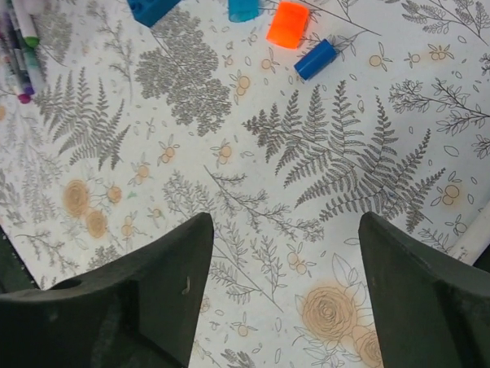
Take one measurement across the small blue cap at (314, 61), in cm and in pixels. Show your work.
Actual size ≈ 3.1 cm
Edges: (300, 74), (332, 46)
Apparent size = √((332 − 300)² + (74 − 46)²) = 43 px
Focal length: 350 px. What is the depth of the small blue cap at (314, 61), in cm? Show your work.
Distance = focal length × actual size ÷ apparent size = 350 × 3.1 ÷ 43 = 25.2 cm
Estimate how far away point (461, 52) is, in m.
0.232
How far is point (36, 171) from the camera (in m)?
0.400
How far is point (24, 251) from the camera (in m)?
0.404
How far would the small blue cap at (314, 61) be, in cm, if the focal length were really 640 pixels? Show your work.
Distance = focal length × actual size ÷ apparent size = 640 × 3.1 ÷ 43 = 46.1 cm
